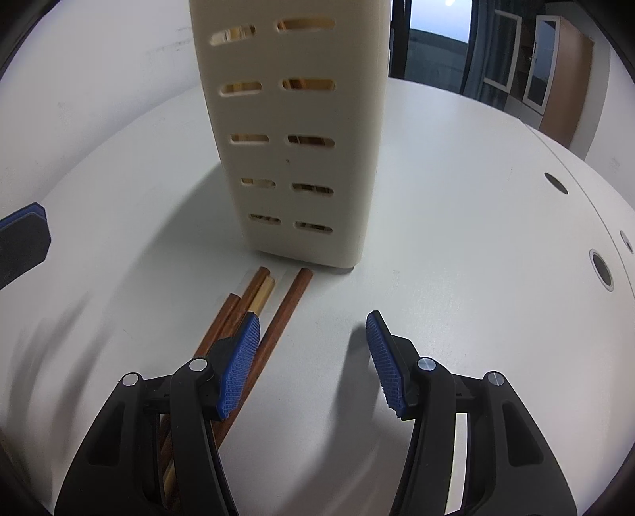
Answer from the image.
which farther point column 383, row 267 vs point column 431, row 353 ... point column 383, row 267
camera-to-point column 333, row 343 distance (m) ... 0.123
3D distance between point column 122, row 326 and point column 383, row 267 (m) ... 0.184
depth at point column 294, row 391 (m) ... 0.108
